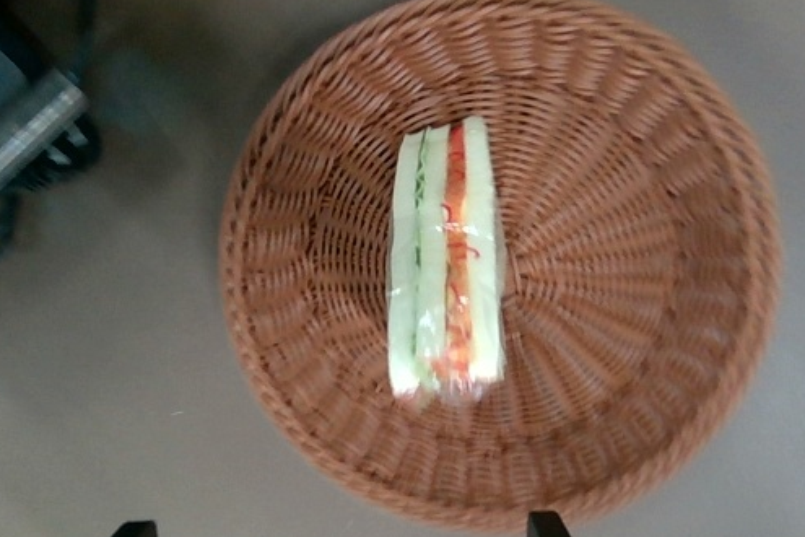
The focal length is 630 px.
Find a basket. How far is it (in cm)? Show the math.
Position in the image: (643, 231)
Edges: (226, 313), (771, 201)
Apparent size = √((771 − 226)² + (313 − 201)²) = 556 px
True size ≈ 29.0 cm
Distance from the camera = focal length × true size ÷ apparent size = 630 × 29.0 ÷ 556 = 32.9 cm
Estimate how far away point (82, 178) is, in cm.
39.0
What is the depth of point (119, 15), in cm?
36.5
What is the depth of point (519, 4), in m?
0.301
